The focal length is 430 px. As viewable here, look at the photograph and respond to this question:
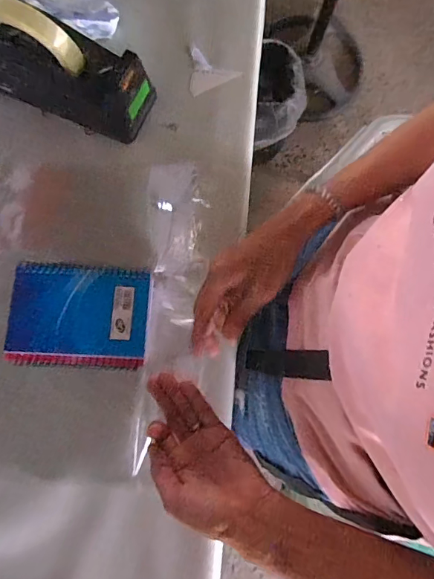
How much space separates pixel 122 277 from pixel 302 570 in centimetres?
27.6

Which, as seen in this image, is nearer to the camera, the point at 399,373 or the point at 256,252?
the point at 399,373

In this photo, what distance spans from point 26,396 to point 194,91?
39.6 cm

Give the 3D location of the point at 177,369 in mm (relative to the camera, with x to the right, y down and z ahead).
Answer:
(-42, 83, 478)

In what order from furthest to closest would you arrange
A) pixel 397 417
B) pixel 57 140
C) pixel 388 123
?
1. pixel 388 123
2. pixel 57 140
3. pixel 397 417

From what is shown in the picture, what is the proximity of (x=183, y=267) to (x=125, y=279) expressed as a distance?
0.255 feet

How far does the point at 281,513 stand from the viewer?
0.358m

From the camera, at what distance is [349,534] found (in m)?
0.352

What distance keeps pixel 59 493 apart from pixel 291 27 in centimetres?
138.0

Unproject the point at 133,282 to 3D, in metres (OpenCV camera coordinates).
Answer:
(-0.082, -0.009, 0.425)

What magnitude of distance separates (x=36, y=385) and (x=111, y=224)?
190mm

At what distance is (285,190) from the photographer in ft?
4.375

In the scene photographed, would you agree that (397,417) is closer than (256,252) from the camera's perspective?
Yes

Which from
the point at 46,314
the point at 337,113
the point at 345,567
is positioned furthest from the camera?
the point at 337,113

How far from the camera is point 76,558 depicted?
446 mm

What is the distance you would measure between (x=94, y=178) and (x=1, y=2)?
0.192 meters

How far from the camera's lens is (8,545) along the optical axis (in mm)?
445

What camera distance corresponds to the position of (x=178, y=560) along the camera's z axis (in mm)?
451

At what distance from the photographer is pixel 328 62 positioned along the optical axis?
1273 mm

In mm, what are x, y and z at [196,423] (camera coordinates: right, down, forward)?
(-19, 122, 421)

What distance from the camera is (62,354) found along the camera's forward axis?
412 millimetres

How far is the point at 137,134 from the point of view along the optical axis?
0.487 m

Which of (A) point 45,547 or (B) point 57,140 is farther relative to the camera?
(B) point 57,140
